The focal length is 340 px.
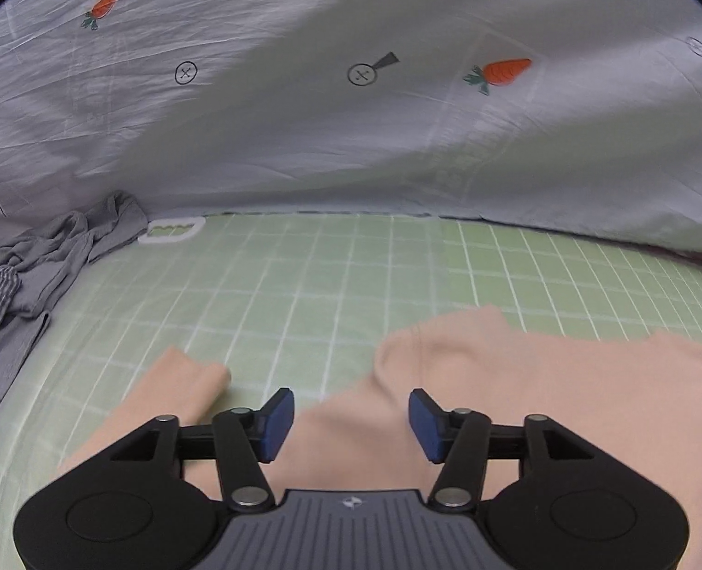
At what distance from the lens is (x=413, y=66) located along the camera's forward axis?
0.287 metres

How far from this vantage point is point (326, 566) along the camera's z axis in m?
0.040

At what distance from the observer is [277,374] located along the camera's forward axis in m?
0.229

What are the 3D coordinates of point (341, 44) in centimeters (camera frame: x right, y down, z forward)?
(-0.9, -23.3, 27.3)

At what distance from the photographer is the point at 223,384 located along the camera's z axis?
20.2 centimetres

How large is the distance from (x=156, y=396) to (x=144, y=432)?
159mm

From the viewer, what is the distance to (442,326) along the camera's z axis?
0.714 feet

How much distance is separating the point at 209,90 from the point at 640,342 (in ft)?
1.617

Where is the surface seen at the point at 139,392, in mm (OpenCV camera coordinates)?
(-155, 75, 209)

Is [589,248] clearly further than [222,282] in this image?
Yes

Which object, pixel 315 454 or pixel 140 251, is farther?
pixel 140 251

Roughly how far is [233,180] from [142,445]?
0.360 metres

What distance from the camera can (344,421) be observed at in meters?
0.176

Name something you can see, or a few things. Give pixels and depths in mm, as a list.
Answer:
- green grid mat (306, 278): 305 mm
- peach shirt (512, 394): 207 mm

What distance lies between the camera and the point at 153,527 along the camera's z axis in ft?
0.139

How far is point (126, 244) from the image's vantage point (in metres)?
0.372

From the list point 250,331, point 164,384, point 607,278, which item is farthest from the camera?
point 607,278

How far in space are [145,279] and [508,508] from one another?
365mm
